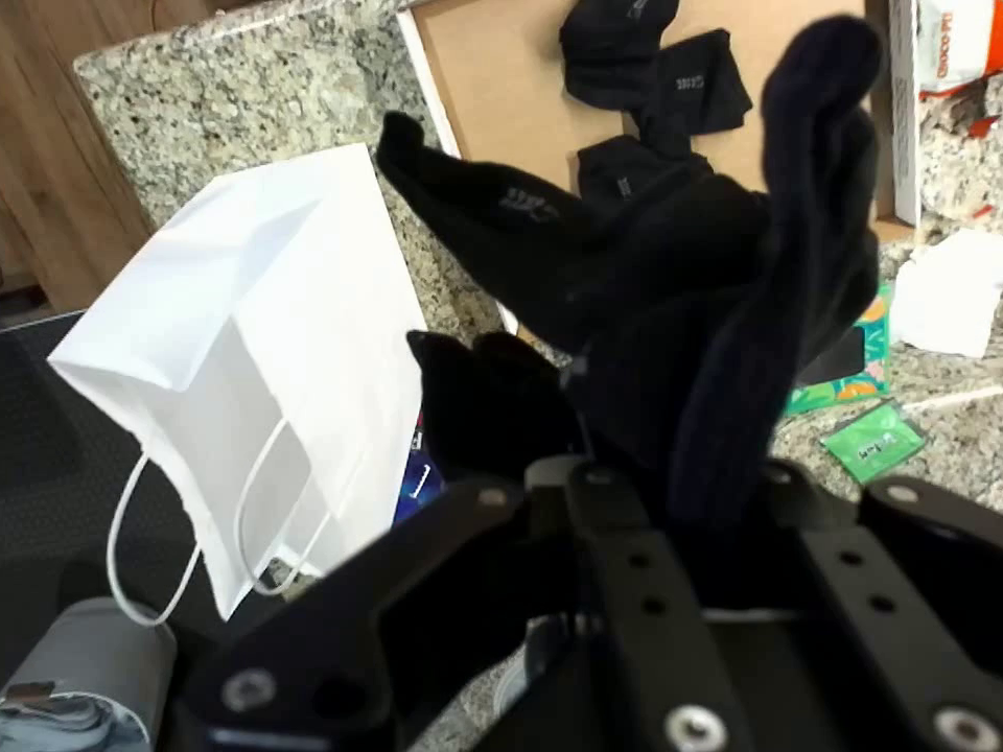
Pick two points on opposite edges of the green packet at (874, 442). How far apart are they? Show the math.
Actual size ≈ 7.0 cm
Opposite edges: (842, 463), (906, 423)
Apparent size = sqrt((906 - 842)^2 + (463 - 423)^2) = 75 px
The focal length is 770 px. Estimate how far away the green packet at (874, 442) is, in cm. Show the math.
Distance = focal length * actual size / apparent size = 770 * 7.0 / 75 = 71.9 cm
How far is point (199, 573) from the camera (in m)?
2.116
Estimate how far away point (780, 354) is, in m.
0.116
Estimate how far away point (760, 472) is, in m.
0.126
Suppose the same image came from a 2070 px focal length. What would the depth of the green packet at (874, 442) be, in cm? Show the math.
Distance = focal length * actual size / apparent size = 2070 * 7.0 / 75 = 193.2 cm
